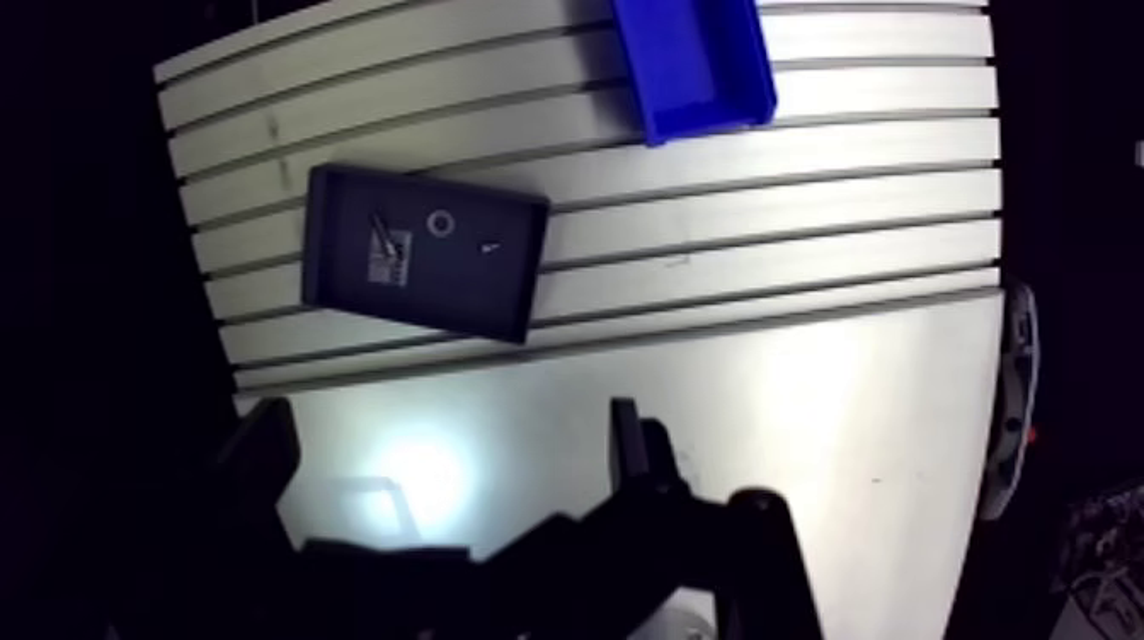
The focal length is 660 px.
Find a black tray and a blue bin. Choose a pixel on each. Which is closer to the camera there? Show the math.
Black tray: pixel (423, 245), depth ≈ 55.9 cm
Blue bin: pixel (693, 38), depth ≈ 49.0 cm
Depths: 49.0 < 55.9
Closer: blue bin
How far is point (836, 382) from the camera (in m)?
0.585
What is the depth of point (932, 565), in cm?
66.2
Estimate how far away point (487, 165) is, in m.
0.541
